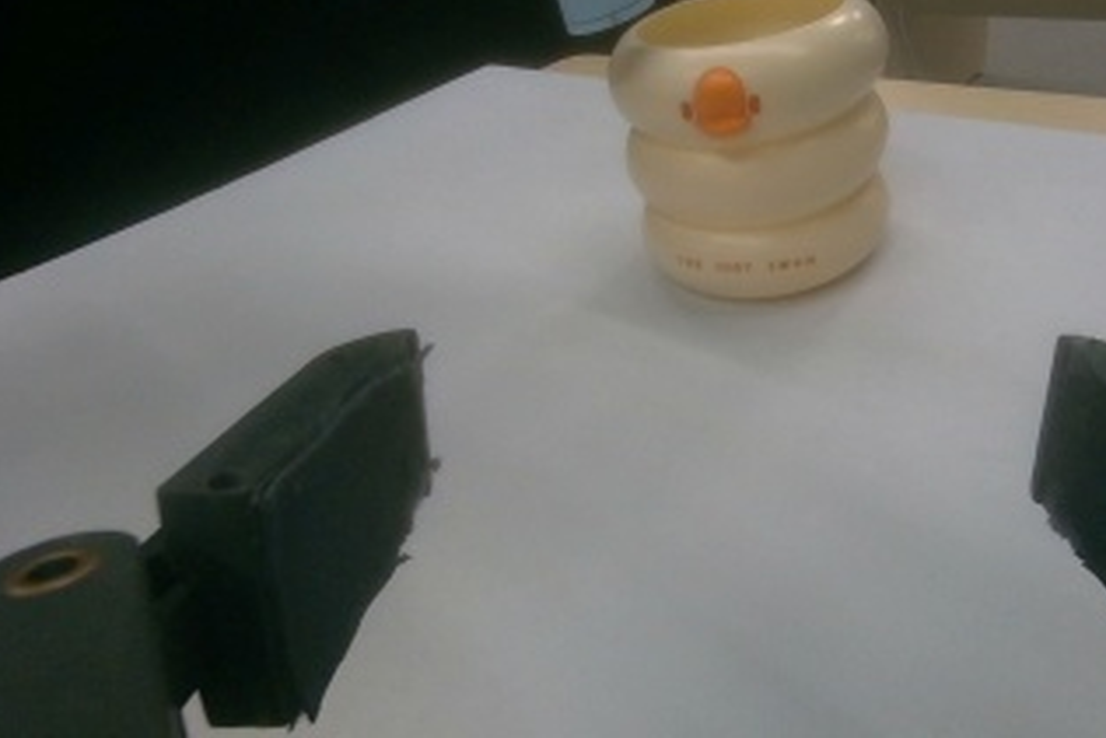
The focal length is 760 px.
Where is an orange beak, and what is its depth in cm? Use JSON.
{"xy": [719, 110], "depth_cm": 24.7}
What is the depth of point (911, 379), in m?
0.251
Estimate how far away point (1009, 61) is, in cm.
206.1
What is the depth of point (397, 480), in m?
0.083
